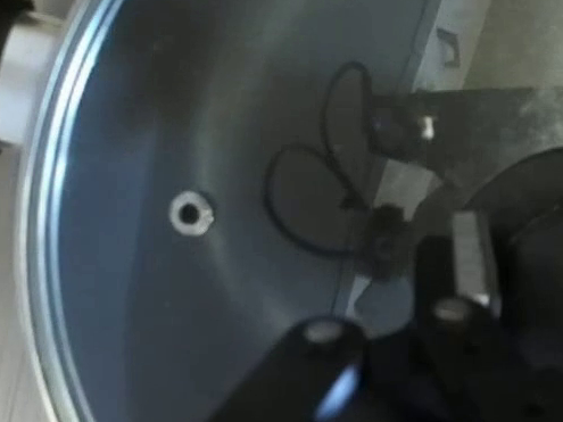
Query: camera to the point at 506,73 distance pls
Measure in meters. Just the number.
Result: 0.196
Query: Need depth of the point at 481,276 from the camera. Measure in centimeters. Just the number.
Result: 13.4
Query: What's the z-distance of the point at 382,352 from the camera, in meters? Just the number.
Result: 0.123
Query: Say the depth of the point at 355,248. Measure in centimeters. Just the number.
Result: 21.0
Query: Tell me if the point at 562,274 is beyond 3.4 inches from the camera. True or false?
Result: True.
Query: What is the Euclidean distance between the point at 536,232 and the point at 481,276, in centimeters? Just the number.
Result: 2.9
